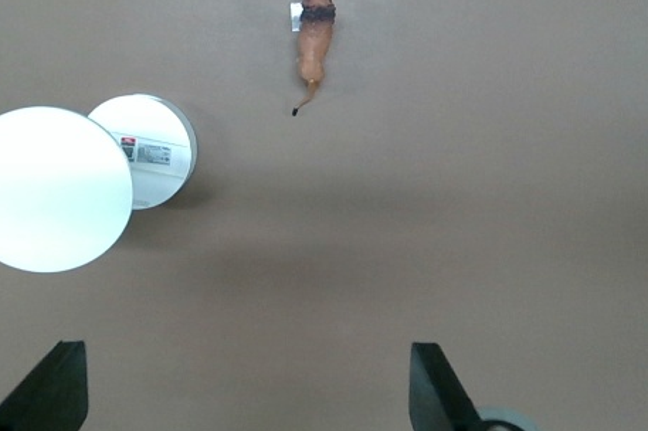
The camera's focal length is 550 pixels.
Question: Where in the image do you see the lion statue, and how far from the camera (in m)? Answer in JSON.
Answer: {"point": [316, 47], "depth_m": 0.529}

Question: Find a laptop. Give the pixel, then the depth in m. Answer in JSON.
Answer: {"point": null, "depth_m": null}

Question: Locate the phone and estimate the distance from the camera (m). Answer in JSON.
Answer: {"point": null, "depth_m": null}

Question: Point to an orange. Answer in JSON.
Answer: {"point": null}

